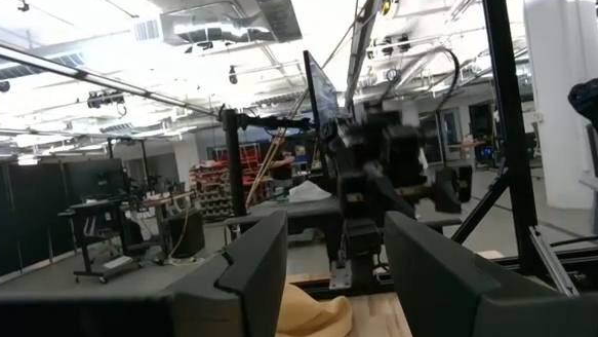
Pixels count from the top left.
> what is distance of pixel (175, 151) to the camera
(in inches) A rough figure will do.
211 in
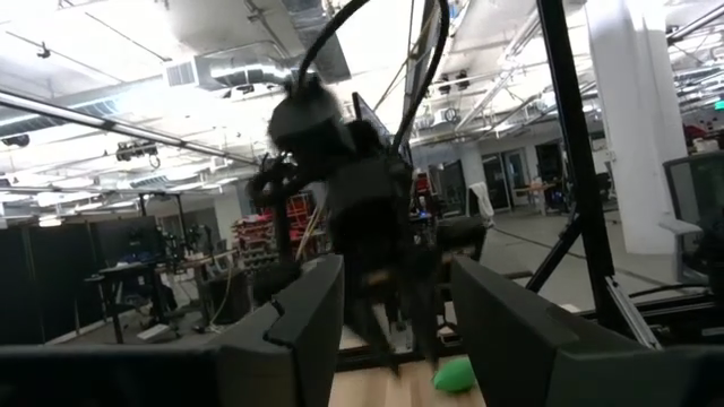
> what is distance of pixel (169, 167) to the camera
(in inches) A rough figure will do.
205 in
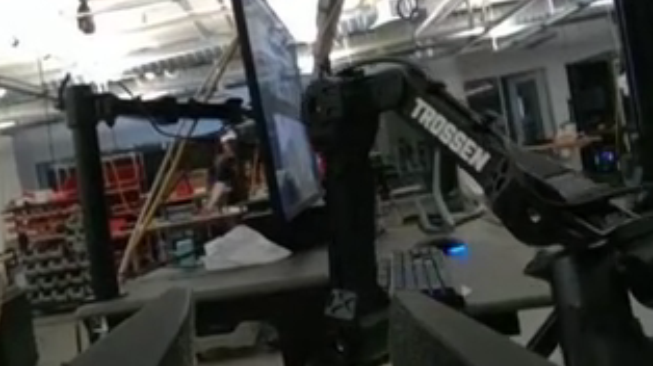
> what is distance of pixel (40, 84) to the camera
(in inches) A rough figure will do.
201 in
